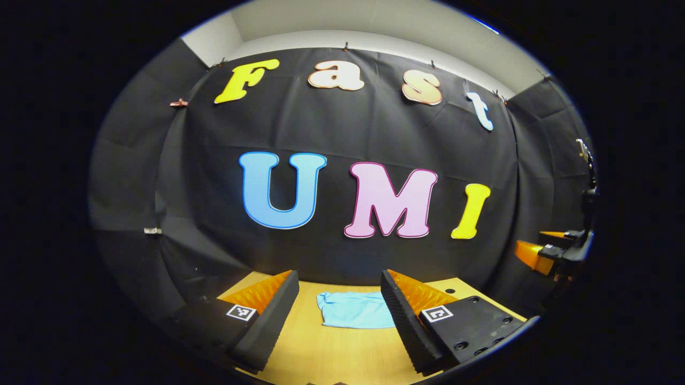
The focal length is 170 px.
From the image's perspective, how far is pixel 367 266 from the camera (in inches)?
25.64

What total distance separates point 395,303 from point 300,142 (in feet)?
1.999

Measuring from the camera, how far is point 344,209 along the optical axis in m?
0.608

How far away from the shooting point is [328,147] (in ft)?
1.939

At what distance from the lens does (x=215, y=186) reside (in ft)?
1.841

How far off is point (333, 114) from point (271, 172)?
1.101 feet

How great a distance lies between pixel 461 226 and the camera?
629mm

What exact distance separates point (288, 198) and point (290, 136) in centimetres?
26.0

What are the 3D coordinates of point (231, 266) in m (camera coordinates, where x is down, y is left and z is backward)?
(0.382, 0.546, -0.629)

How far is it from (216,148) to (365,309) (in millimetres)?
950

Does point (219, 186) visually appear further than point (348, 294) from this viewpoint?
No

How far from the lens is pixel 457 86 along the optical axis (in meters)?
0.564

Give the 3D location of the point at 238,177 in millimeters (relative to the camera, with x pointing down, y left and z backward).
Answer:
(-80, 409, -568)

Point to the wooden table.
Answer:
[331, 353]

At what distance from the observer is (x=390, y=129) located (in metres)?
0.599

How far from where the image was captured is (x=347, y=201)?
1.989 ft

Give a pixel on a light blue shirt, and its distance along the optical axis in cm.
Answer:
(350, 308), 53.2 cm
